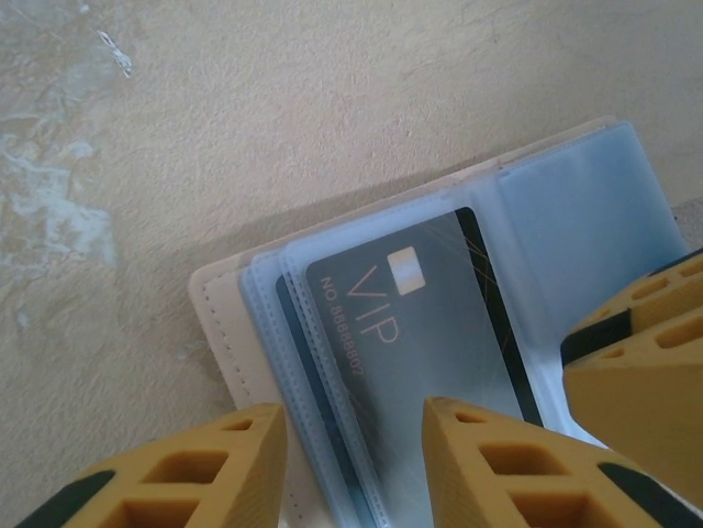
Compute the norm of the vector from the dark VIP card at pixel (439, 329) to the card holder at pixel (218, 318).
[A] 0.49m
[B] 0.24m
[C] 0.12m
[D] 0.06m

D

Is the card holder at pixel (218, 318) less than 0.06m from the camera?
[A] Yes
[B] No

B

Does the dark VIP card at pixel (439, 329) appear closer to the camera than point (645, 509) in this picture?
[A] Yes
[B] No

B

